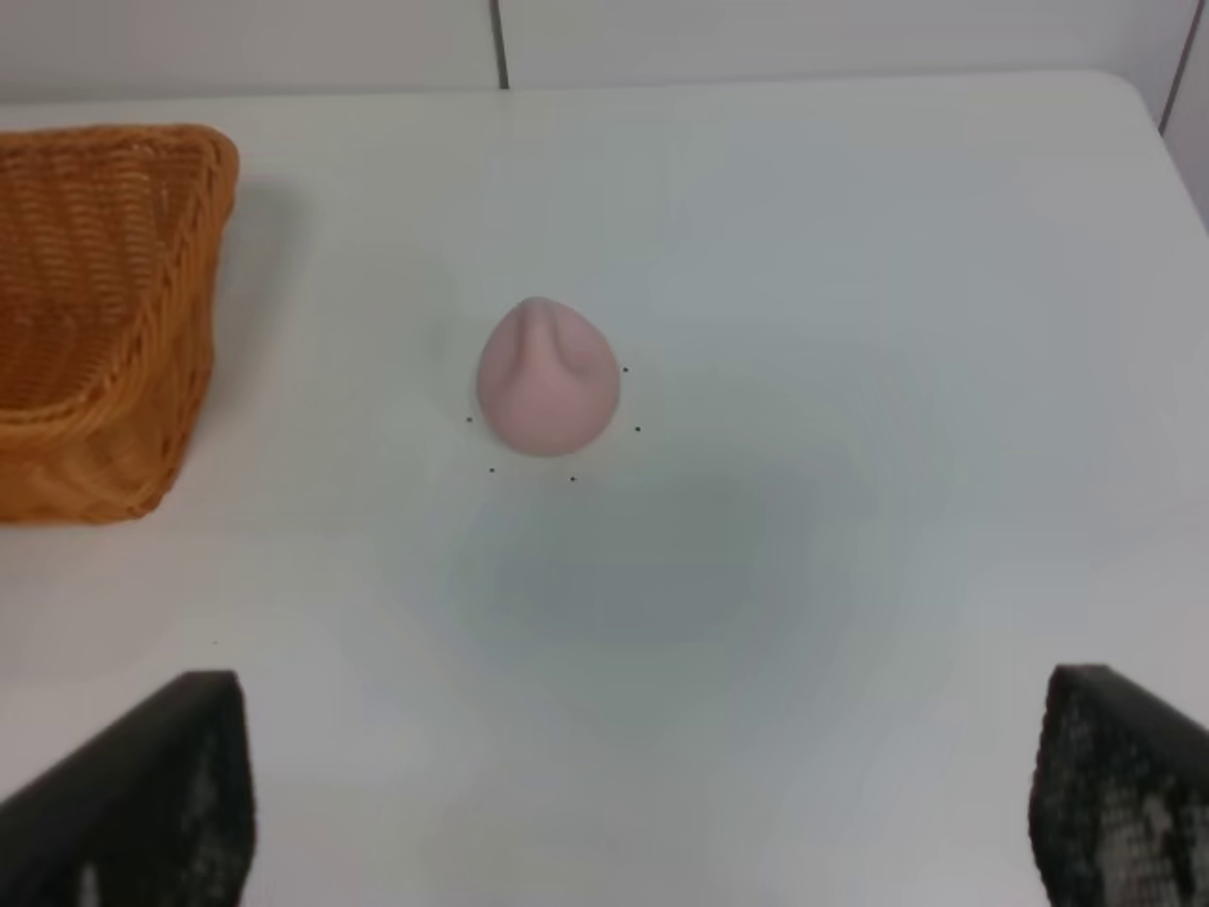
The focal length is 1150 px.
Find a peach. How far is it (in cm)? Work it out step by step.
Pixel: (548, 378)
Opposite edges: (494, 434), (598, 329)
Size in the image = sqrt((598 - 494)^2 + (434 - 329)^2) = 148 px
Actual size ≈ 6.4 cm
Distance from the camera = focal length * actual size / size in the image = 1150 * 6.4 / 148 = 49.7 cm
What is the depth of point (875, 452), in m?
0.494
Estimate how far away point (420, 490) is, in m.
0.488
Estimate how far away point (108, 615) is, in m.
0.452
